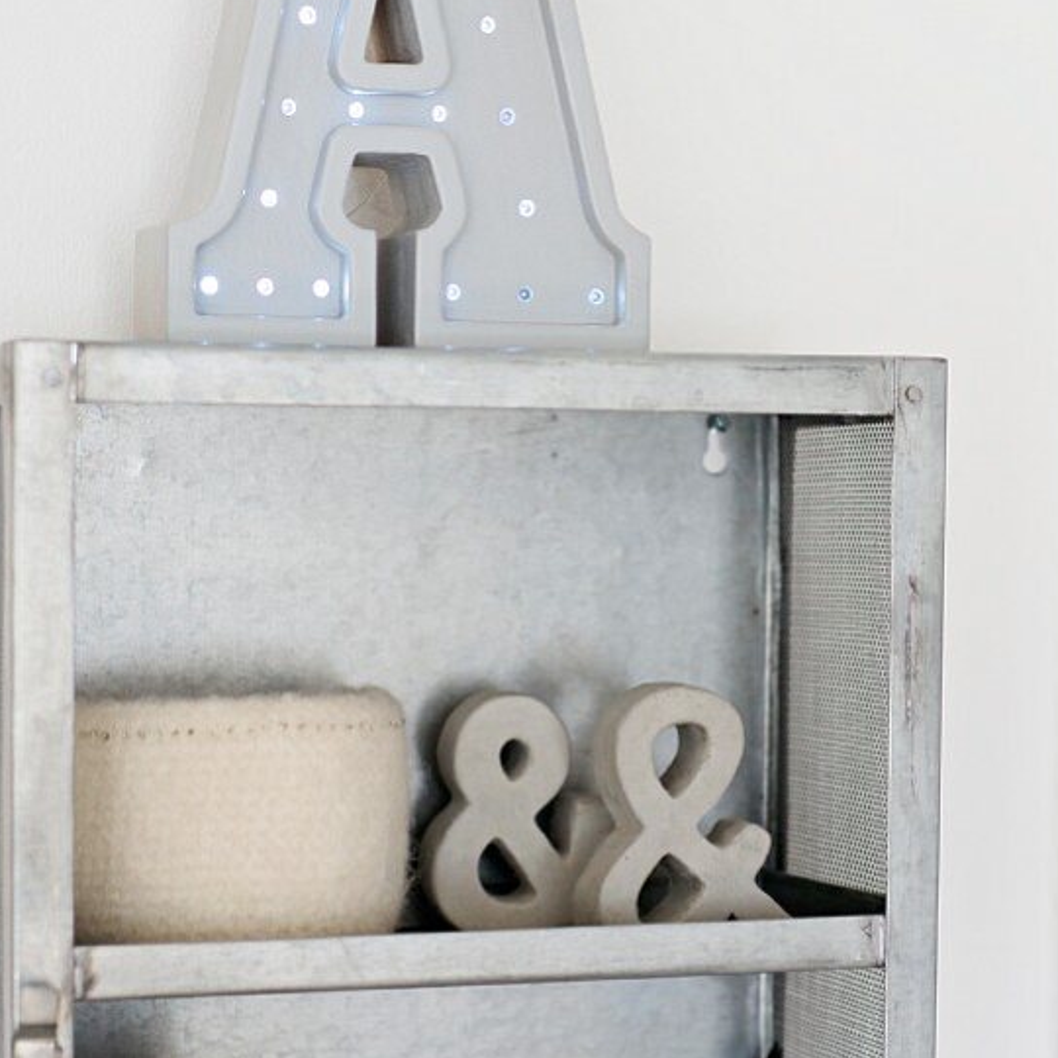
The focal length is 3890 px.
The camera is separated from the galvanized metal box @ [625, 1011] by 5.7 feet.
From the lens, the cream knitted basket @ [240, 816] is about 5.1 feet away.
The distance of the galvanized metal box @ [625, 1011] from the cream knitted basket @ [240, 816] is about 0.9 feet.
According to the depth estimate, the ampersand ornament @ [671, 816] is 5.4 feet from the camera.
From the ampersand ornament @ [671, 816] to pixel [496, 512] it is 0.6 feet.
